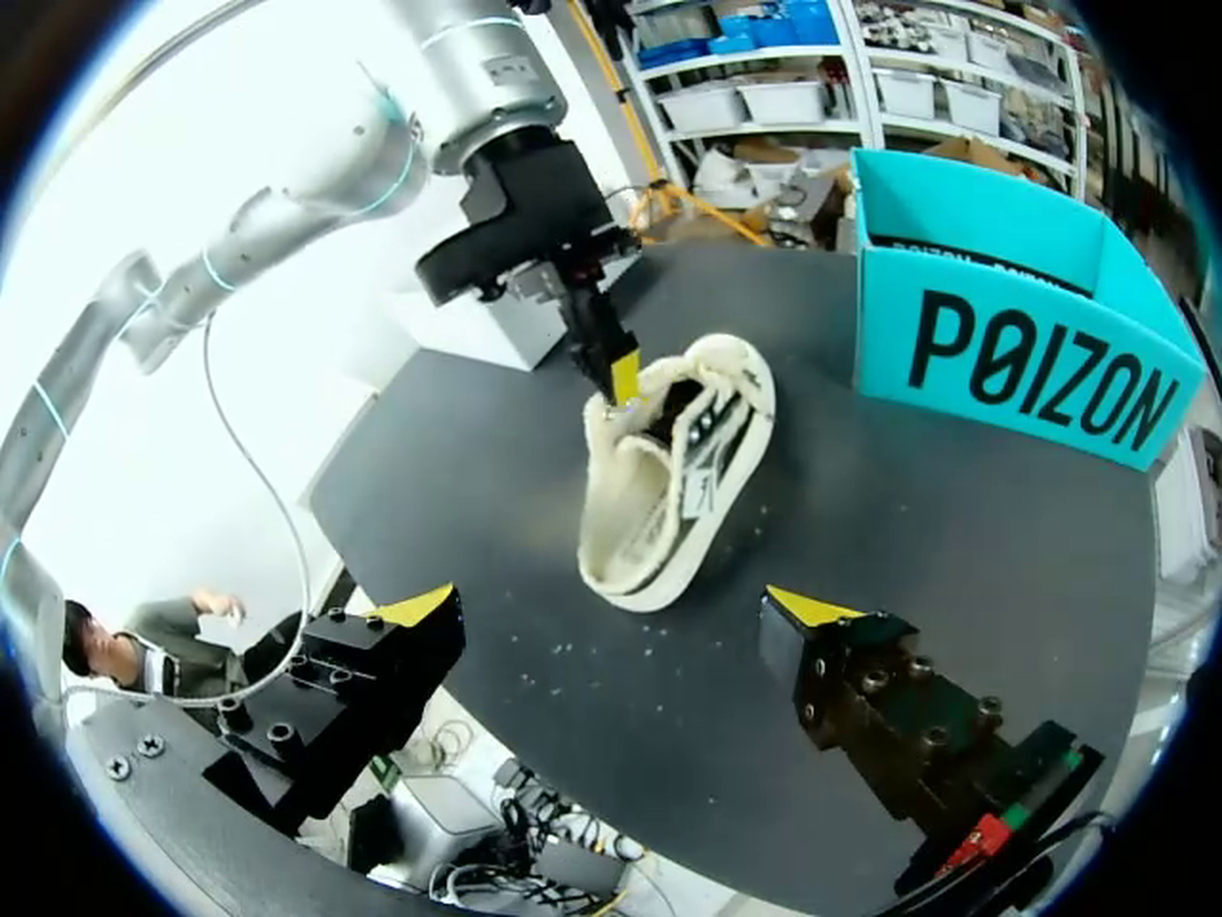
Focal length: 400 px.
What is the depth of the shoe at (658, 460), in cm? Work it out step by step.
True size ≈ 13.1 cm
Endpoints: (583, 418), (734, 504)
Size in pixels = sqrt((734 - 583)^2 + (504 - 418)^2) = 174 px
Distance from the camera = focal length * true size / size in pixels = 400 * 13.1 / 174 = 30.1 cm
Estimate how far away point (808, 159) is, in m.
1.601
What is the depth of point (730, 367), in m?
0.296
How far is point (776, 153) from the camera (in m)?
1.675
